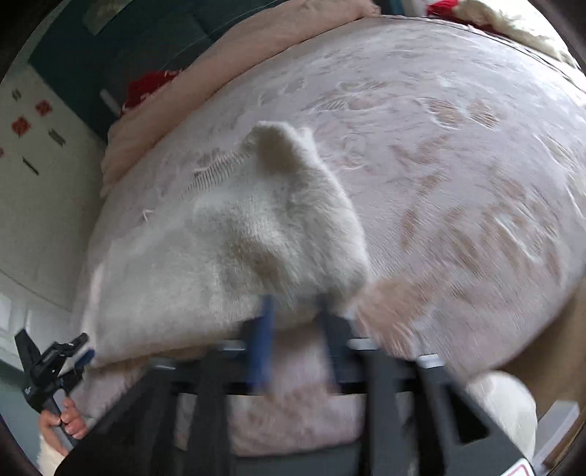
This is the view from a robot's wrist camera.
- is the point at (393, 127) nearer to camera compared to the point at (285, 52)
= Yes.
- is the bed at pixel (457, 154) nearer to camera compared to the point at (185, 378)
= No.
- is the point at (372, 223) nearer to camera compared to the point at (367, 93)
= Yes.
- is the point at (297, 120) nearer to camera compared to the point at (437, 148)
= No.
